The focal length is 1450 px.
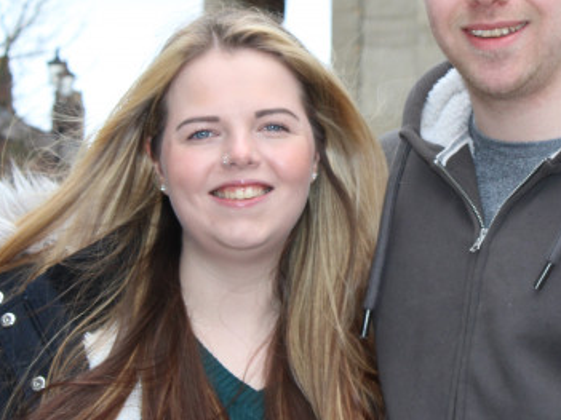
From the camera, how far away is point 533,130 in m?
3.12

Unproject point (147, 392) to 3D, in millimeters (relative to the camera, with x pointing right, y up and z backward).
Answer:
(-295, -406, -3289)

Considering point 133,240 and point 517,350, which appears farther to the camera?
point 133,240

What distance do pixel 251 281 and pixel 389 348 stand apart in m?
0.45

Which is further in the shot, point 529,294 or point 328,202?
point 328,202

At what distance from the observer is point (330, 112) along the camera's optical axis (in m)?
3.65

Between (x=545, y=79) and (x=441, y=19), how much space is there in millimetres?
263

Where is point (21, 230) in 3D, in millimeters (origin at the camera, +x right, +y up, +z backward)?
(-619, -49, -3530)

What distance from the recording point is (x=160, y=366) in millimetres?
3329

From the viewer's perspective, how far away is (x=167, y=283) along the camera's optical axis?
3548mm

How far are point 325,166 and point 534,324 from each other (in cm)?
99

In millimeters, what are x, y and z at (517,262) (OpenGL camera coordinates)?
(488, -109, -2982)

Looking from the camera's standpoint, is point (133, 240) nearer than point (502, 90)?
No

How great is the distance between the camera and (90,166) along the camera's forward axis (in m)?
3.71

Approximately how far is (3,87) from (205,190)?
2830 cm

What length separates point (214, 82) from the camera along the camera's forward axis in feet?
11.1

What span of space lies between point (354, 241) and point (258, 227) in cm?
45

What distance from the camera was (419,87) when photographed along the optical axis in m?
3.67

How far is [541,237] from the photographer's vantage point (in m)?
2.98

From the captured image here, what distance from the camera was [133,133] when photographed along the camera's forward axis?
364cm

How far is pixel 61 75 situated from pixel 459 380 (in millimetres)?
19551
